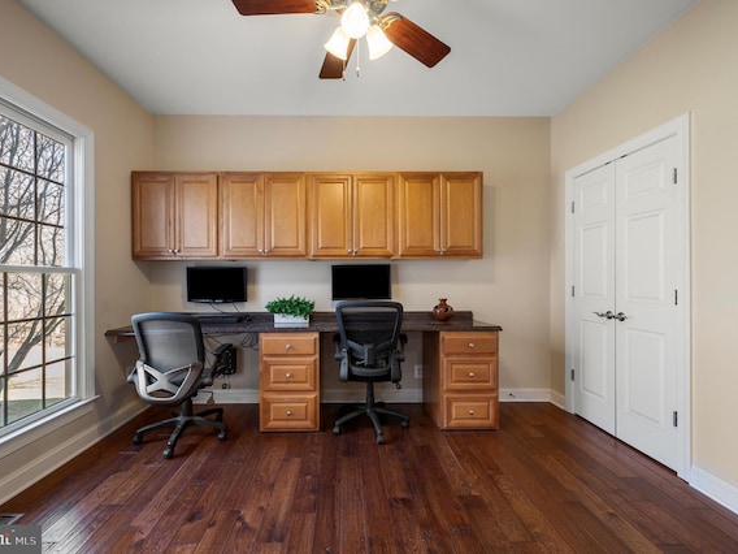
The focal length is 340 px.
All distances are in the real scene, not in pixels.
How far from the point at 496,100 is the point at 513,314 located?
2.08 meters

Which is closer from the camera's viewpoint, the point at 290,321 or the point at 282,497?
the point at 282,497

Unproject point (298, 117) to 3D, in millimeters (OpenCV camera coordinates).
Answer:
(-712, -1606, 3403)

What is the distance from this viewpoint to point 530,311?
11.4ft

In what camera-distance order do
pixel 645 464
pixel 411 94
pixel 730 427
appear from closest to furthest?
pixel 730 427 < pixel 645 464 < pixel 411 94

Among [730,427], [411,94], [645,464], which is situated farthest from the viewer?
[411,94]

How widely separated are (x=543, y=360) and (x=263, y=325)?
280cm

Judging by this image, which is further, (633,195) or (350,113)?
(350,113)

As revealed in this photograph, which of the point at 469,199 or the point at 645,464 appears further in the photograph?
the point at 469,199

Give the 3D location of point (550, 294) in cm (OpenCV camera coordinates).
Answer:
(187, 18, 348)

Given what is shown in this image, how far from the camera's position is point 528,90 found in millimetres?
2992

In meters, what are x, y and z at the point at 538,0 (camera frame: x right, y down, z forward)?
(1.00, -1.63, 1.99)

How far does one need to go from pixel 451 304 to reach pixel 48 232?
3.33 metres

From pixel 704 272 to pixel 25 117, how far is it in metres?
4.26

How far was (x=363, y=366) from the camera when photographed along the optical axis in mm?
2692

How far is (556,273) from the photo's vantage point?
3391 mm

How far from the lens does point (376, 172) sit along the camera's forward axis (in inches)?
123

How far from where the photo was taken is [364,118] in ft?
11.2

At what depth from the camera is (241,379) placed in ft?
11.2

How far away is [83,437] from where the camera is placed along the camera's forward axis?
2472 millimetres

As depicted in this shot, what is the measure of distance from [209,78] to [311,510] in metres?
3.20

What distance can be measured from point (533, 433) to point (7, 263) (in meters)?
3.84

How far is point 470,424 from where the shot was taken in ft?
9.21
